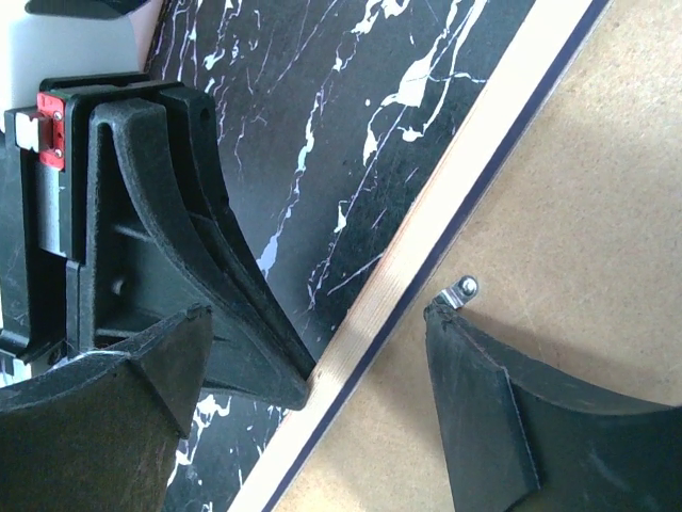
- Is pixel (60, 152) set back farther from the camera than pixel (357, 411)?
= No
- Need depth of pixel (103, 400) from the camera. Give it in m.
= 0.080
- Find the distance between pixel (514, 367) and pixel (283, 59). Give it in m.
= 0.198
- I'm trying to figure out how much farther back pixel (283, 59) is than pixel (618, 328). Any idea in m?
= 0.115
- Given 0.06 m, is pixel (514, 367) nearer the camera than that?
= No
